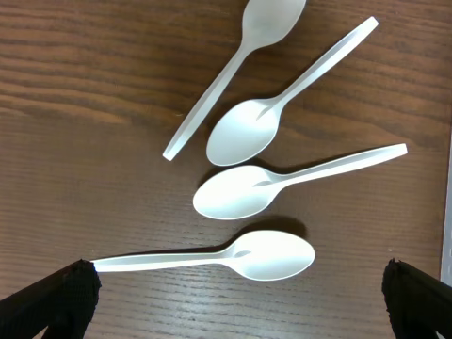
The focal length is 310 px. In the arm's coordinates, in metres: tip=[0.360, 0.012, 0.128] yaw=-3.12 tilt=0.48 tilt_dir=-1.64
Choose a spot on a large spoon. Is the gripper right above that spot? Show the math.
Large spoon: at (267, 255)
Where the gripper would land: (228, 220)
Gap right in the image ≈ 0.030 m
Gap up in the image ≈ -0.026 m
Image right, in the arm's axes = (cos(yaw), sin(yaw)) = (cos(-3.12), sin(-3.12)) = (-1.000, -0.022)
Image up, in the arm's axes = (-sin(yaw), cos(yaw)) = (0.022, -1.000)
Move = gap right × image right + gap up × image up = 0.030 × (-1.000, -0.022) + (-0.026) × (0.022, -1.000) = (-0.031, 0.025) m
Goal = tip + move = (0.360, 0.012) + (-0.031, 0.025) = (0.329, 0.037) m
Distance to move = √((-0.031)² + 0.025²) = 0.040 m
Lined up (within 0.02 m)? 0.040 ≥ 0.02, so no
